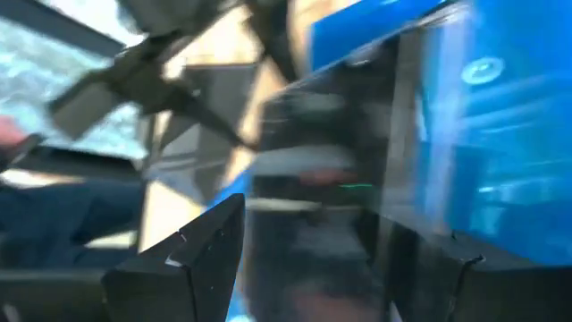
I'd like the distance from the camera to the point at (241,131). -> I'd estimate 23cm.
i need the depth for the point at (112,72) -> Roughly 14cm from the viewpoint.
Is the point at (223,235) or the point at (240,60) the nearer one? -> The point at (223,235) is closer to the camera.
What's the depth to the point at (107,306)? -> Somewhere near 3cm.
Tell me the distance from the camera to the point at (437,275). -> It's about 7cm away.
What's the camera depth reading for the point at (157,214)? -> Approximately 29cm.
